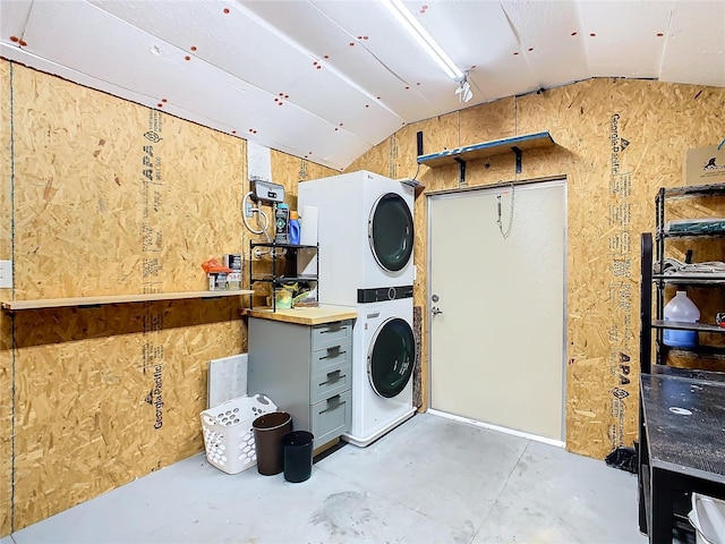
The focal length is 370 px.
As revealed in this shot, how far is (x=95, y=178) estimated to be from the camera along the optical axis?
212cm

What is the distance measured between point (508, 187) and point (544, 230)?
0.45 meters

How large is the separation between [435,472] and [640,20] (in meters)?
2.74

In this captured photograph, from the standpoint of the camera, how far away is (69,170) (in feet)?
6.64

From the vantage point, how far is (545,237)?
2.84 metres

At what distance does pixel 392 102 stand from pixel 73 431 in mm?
3059

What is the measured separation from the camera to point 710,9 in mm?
1618

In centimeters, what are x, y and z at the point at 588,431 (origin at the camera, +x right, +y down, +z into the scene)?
(159, 112, 260)

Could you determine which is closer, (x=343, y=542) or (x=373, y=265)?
(x=343, y=542)

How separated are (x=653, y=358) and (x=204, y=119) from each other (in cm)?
338

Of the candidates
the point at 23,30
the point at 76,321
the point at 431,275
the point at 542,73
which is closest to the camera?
the point at 23,30

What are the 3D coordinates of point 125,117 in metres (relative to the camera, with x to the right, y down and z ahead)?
(-1.43, -0.93, 2.23)

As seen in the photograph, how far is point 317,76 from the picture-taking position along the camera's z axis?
251 centimetres

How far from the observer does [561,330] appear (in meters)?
2.78

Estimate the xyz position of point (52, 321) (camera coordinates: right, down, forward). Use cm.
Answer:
(-166, 26, 198)

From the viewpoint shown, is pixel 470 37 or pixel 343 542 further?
pixel 470 37

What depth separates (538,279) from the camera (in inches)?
113

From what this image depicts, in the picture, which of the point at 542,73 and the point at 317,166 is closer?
the point at 542,73

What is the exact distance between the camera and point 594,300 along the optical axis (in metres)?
2.59

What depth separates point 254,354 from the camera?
282cm

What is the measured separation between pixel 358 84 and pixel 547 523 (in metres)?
2.95

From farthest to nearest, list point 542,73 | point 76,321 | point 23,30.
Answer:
point 542,73, point 76,321, point 23,30

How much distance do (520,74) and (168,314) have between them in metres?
2.88
